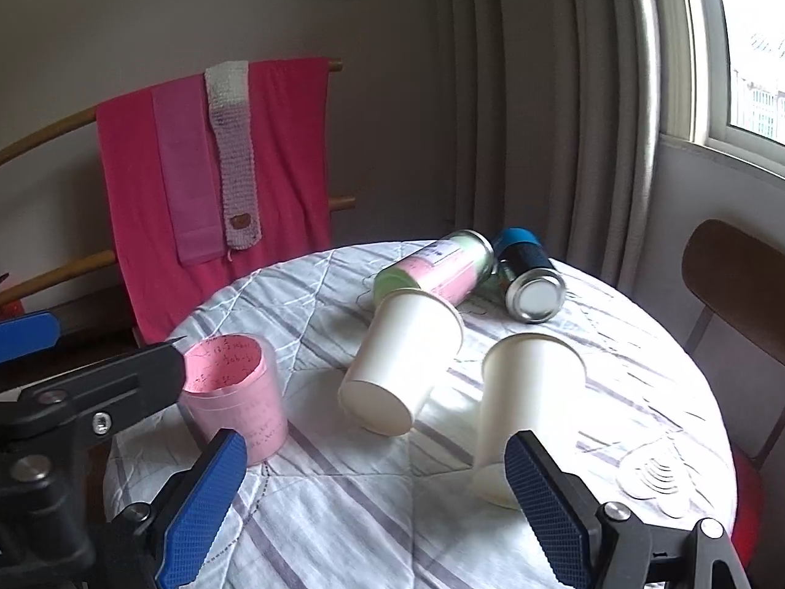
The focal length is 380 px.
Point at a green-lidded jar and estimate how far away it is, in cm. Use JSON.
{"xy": [454, 265], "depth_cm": 35.2}
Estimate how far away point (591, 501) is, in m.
0.08
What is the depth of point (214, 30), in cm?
92.7
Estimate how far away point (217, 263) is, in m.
1.07
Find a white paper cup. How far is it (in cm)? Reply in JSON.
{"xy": [413, 339], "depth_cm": 24.8}
